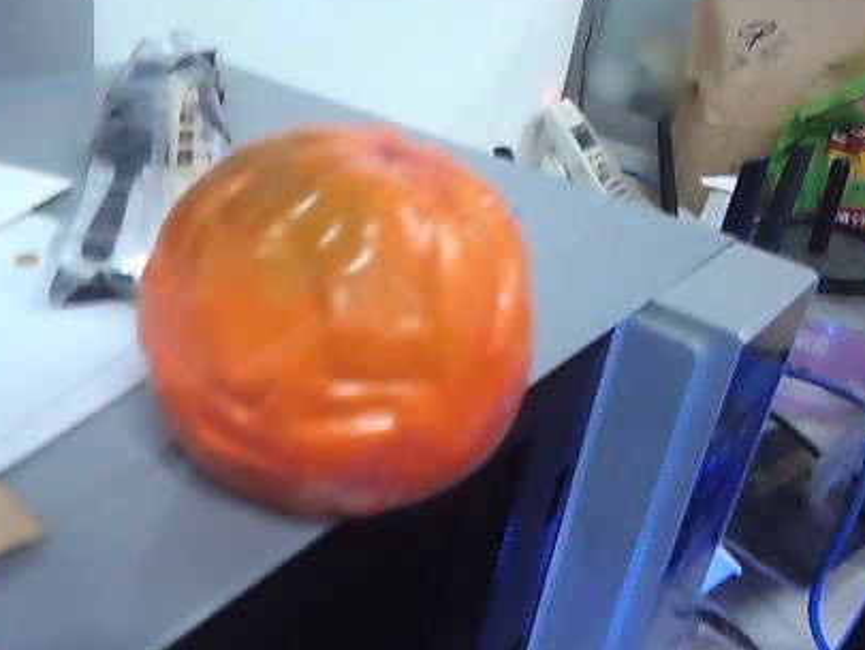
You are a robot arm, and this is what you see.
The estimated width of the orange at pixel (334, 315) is 7.4 centimetres.
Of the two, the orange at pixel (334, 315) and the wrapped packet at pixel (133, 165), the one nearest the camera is the orange.
